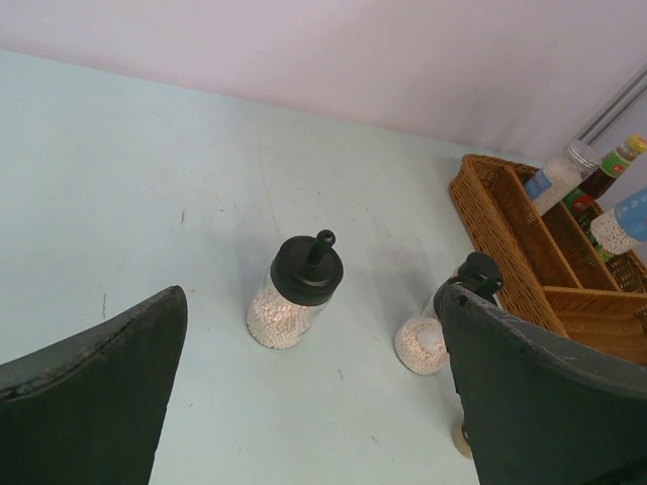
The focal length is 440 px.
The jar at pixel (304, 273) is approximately 58 mm in width.
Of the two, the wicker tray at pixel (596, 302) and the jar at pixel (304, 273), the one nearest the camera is the jar.
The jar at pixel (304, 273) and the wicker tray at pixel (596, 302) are 495 mm apart.
